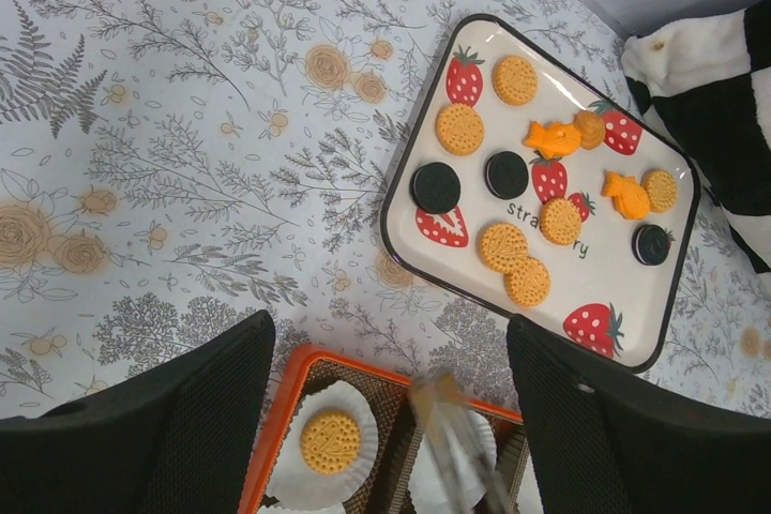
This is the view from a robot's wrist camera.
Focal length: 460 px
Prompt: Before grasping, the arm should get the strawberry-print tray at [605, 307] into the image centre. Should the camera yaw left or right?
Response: Right

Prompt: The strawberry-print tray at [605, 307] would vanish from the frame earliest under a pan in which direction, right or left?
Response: Left

